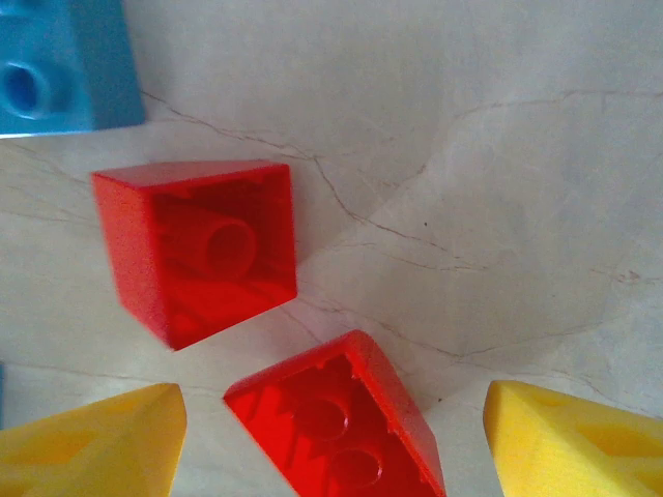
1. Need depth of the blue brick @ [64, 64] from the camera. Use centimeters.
Approximately 7cm.
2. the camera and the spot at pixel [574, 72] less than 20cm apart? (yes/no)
yes
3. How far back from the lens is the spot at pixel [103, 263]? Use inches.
Roughly 4in from the viewpoint.
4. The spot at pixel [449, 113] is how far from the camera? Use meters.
Around 0.08m.
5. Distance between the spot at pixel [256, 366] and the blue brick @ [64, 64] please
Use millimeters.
About 82mm.
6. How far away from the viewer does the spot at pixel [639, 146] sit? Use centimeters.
I'd estimate 8cm.
